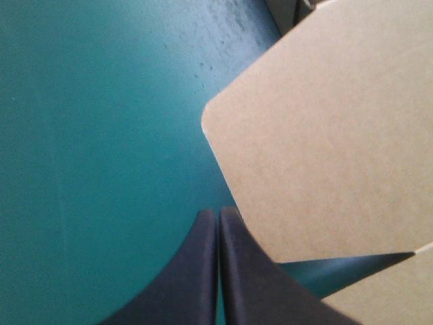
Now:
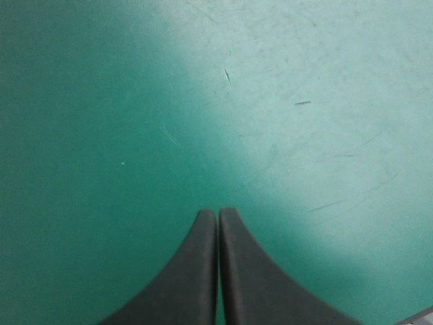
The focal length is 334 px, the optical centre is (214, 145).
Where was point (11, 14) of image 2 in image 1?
[94, 145]
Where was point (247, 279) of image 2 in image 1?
on the gripper
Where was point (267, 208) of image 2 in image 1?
hidden
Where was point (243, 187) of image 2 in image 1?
hidden
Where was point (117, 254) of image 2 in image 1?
out of view
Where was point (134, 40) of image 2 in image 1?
[188, 171]
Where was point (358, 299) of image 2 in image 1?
out of view
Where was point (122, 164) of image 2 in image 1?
hidden
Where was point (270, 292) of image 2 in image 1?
on the gripper
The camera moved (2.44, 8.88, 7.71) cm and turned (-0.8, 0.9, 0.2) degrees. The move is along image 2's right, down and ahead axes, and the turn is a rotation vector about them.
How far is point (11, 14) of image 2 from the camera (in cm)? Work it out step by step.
In image 1: (94, 145)
Lens distortion: small
With the camera's turn undone = (94, 145) rotated by (0.8, -0.9, -0.2) degrees = (88, 141)
Shift in y = 141 - 14 = 127 px
Pixels from centre = 141 - 145 = -4 px
Depth = (focal length · move down - pixels from centre · move ahead) / shift = (334 · 8.88 - (-4) · 7.71) / 127 = (2965.92 - (-30.84)) / 127 = 2996.76 / 127 = 23.6 cm
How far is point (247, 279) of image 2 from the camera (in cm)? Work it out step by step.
In image 1: it moves with the camera, so can't triangulate
Depth ≈ 7.4 cm
